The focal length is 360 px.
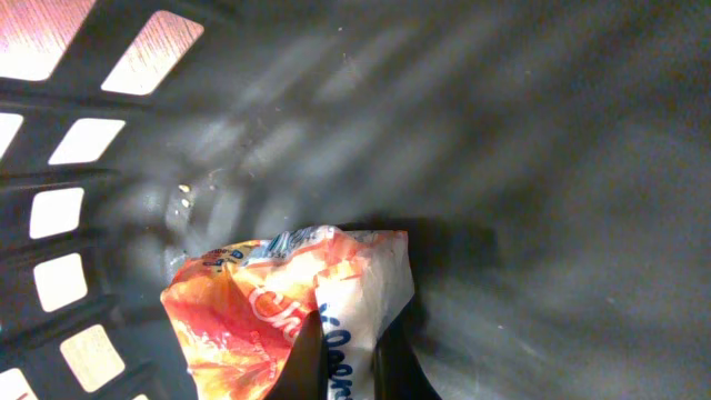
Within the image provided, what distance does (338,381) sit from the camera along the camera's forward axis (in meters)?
0.080

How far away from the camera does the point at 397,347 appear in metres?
0.071

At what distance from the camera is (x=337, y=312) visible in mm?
76

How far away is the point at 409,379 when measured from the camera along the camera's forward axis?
0.060 m

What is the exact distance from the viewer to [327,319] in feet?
0.252

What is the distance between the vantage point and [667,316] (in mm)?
91
